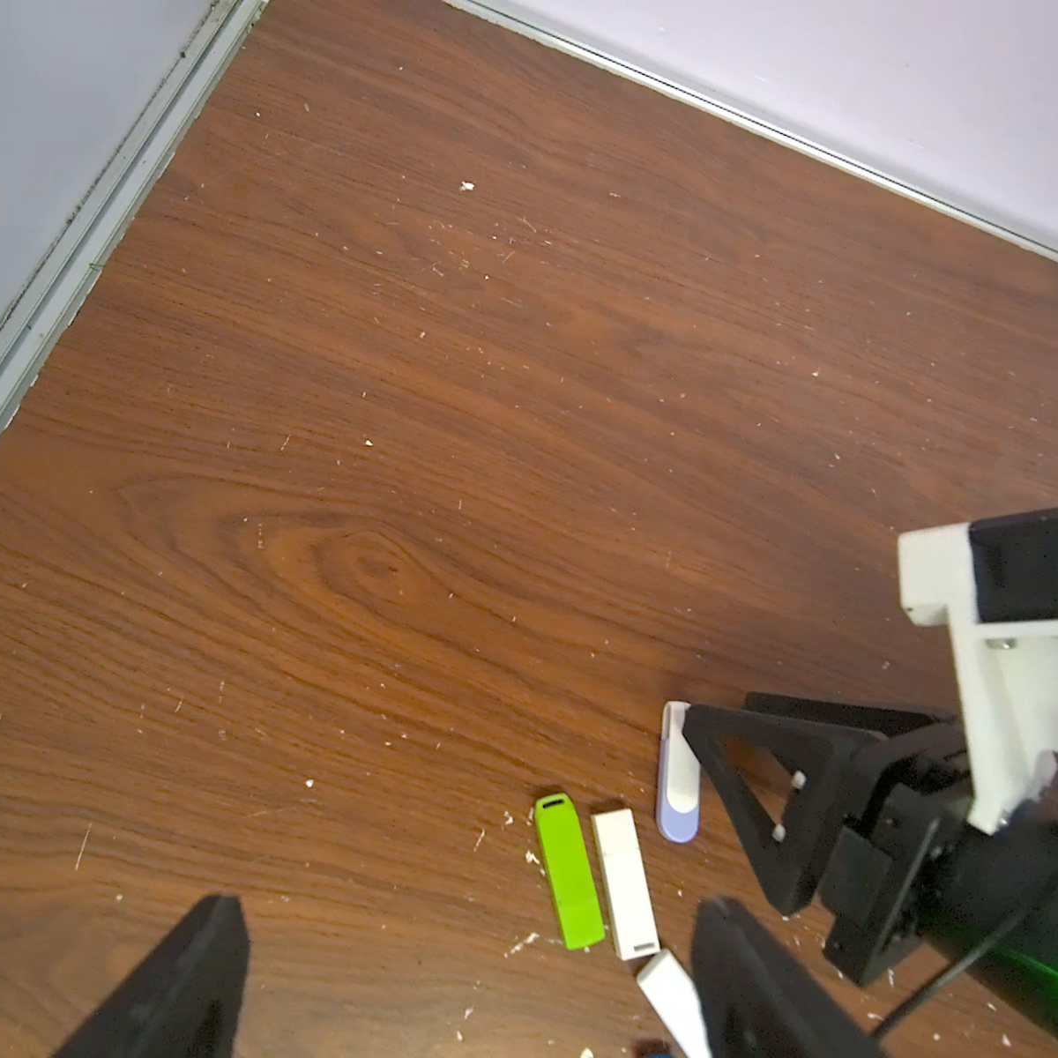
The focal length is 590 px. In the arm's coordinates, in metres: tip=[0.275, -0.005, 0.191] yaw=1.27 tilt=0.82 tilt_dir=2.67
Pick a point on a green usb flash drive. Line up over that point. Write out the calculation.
Green usb flash drive: at (557, 817)
Spot straight below the gripper: (401, 822)
Gap right in the picture ≈ 0.067 m
Gap up in the picture ≈ 0.001 m
Picture right, in the arm's axes = (cos(yaw), sin(yaw)) = (cos(1.27), sin(1.27)) = (0.296, 0.955)
Picture up, in the arm's axes = (-sin(yaw), cos(yaw)) = (-0.955, 0.296)
Move = gap right × picture right + gap up × picture up = 0.067 × (0.296, 0.955) + 0.001 × (-0.955, 0.296) = (0.019, 0.064) m
Goal = tip + move = (0.275, -0.005) + (0.019, 0.064) = (0.294, 0.059) m
Distance to move = √(0.019² + 0.064²) = 0.067 m
Lined up already (within 0.02 m)? 0.067 ≥ 0.02, so no
